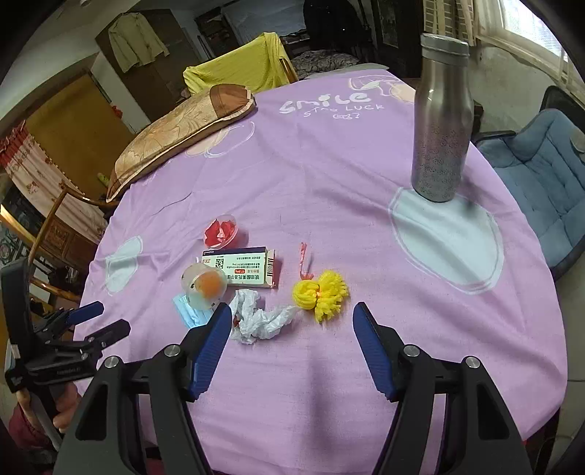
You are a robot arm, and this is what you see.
Of the point at (x=288, y=320) and the point at (x=280, y=266), the more remote from the camera is the point at (x=280, y=266).
Going straight from the point at (x=288, y=320) to the point at (x=243, y=285) covers 8 centimeters.
The estimated depth of the brushed-metal bottle at (x=440, y=120) from the camera is 17 centimeters.
The depth at the point at (x=200, y=250) is 33 centimeters.
The estimated depth of the point at (x=385, y=217) from the camera is 26 centimeters.
The z-distance from the camera to the point at (x=264, y=160) is 40 centimeters.
The camera is separated from the point at (x=347, y=375) by 19 centimeters.
